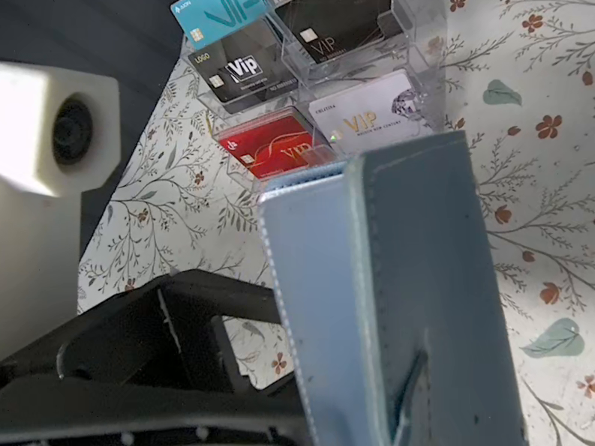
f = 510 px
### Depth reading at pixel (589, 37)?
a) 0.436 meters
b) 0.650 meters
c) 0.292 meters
c

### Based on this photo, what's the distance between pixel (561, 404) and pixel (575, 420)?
0.010 meters

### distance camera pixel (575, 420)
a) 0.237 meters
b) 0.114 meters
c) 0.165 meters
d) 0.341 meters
a

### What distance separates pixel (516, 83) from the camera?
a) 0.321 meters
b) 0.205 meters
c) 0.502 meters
a

